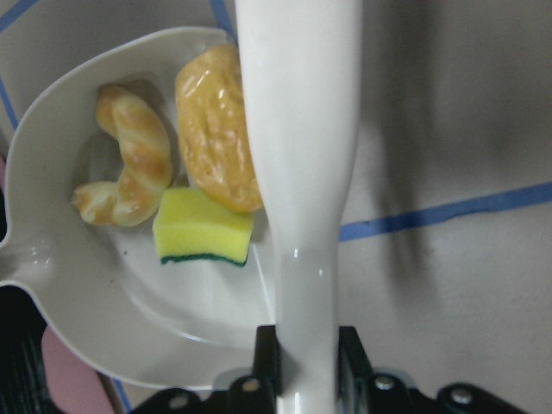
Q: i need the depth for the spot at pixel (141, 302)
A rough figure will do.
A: 31 cm
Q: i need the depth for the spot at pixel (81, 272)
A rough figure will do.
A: 29 cm
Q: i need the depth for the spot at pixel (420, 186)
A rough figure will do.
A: 22 cm
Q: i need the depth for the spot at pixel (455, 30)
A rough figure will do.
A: 18 cm
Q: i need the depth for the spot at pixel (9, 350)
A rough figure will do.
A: 32 cm
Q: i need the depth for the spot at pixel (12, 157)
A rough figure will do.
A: 25 cm
